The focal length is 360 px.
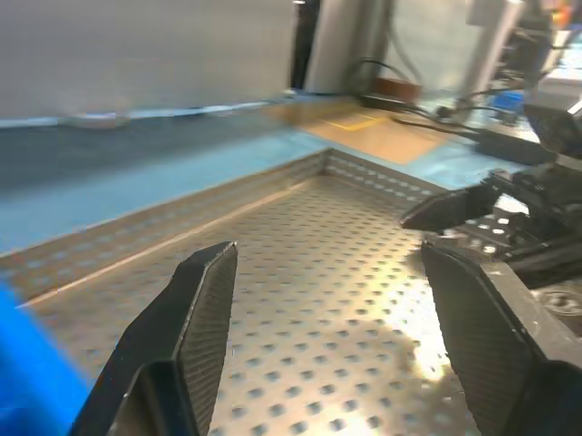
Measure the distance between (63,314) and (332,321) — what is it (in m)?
0.178

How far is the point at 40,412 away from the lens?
13.5 centimetres

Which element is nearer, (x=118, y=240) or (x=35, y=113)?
(x=118, y=240)

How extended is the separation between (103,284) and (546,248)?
0.929ft

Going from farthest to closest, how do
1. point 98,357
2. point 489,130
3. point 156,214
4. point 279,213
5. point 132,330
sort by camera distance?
point 489,130
point 279,213
point 156,214
point 98,357
point 132,330

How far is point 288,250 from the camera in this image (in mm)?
326

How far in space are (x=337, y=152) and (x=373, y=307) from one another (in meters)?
0.262

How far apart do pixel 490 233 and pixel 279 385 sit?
251 millimetres

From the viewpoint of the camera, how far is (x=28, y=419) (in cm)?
14.0

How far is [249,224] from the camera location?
0.355 metres

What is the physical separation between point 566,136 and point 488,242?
15.5cm

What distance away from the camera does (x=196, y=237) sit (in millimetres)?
321

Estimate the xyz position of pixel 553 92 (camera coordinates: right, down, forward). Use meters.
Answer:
(0.157, -0.075, 0.212)

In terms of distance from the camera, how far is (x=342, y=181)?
489 mm

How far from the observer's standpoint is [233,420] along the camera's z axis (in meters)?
0.183

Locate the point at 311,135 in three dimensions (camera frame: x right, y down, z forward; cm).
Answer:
(3.7, -15.3, 66.2)

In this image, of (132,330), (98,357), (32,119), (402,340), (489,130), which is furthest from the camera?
(489,130)

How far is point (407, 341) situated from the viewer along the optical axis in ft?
0.817

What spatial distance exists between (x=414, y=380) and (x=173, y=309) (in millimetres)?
200

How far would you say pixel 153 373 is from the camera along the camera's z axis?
0.060 m

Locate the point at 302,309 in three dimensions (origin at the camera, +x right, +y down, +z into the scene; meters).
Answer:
(0.009, 0.067, 0.262)

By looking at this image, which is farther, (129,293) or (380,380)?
(129,293)

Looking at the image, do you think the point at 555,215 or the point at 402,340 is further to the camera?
the point at 402,340
